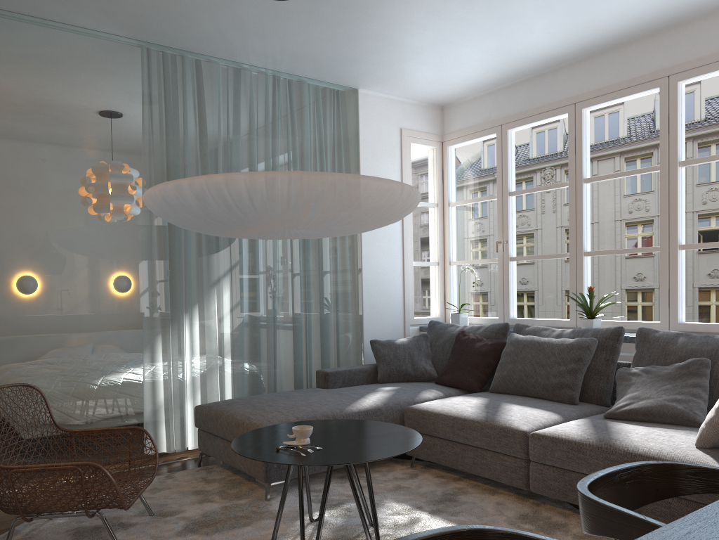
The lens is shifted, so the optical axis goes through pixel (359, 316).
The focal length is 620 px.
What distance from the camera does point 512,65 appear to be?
4637mm

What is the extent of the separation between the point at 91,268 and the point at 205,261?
75 cm

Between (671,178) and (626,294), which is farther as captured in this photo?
(626,294)

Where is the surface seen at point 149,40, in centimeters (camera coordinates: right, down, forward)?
(-137, -180, 404)

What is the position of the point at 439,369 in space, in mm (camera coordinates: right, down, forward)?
(606, 400, 4721)

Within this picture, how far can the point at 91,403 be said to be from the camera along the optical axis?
12.8 ft

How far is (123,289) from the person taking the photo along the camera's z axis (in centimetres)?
400

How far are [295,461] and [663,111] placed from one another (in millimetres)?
3346

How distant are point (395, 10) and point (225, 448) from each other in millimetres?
2803

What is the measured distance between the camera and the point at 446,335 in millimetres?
4803

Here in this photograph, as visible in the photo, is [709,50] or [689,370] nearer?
[689,370]

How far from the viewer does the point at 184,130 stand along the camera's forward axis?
13.9 feet

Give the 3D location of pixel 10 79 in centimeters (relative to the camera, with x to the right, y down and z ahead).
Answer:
(-202, -138, 360)

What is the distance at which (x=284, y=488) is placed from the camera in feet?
8.93

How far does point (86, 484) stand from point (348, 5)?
2911mm

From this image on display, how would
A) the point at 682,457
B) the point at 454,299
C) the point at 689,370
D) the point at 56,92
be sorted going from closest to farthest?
the point at 682,457, the point at 689,370, the point at 56,92, the point at 454,299

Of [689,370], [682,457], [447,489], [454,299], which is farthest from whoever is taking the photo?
[454,299]

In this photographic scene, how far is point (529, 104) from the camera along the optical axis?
488 cm

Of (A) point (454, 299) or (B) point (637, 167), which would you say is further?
(B) point (637, 167)

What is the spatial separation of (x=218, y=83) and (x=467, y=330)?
2.53 metres

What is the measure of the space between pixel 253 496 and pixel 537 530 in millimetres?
1515

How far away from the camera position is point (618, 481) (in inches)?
60.6

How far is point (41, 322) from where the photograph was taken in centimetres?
372
